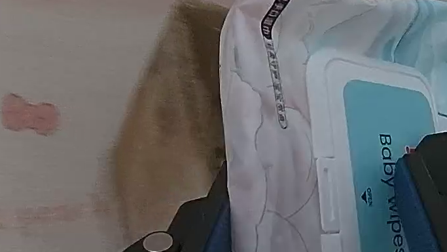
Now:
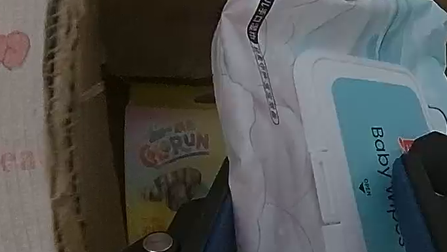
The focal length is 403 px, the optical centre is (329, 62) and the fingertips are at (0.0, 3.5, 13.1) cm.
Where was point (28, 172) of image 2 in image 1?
[63, 224]
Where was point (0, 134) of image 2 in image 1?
[34, 190]
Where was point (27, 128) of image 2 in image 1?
[61, 187]
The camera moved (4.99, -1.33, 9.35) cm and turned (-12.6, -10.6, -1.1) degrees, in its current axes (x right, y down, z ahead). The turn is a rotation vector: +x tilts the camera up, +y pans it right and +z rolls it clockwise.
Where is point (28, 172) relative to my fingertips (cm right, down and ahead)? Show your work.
Same point in image 1: (63, 224)
Lens distortion: too large to triangulate
Depth by eye ≈ 22.3 cm
Right of the camera ≈ -21.7 cm
Down from the camera ≈ 7.9 cm
From the fingertips = (right, down, depth) − fingertips = (-21.7, 7.9, 22.3) − (0.0, 3.5, 13.1) = (-21.7, 4.4, 9.2) cm
Would the fingertips close on that exact spot? no
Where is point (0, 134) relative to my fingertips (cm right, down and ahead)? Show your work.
Same point in image 1: (34, 190)
Lens distortion: too large to triangulate
Depth by eye ≈ 22.1 cm
Right of the camera ≈ -24.4 cm
Down from the camera ≈ 5.3 cm
From the fingertips = (right, down, depth) − fingertips = (-24.4, 5.3, 22.1) − (0.0, 3.5, 13.1) = (-24.4, 1.8, 9.0) cm
Would the fingertips close on that exact spot? no
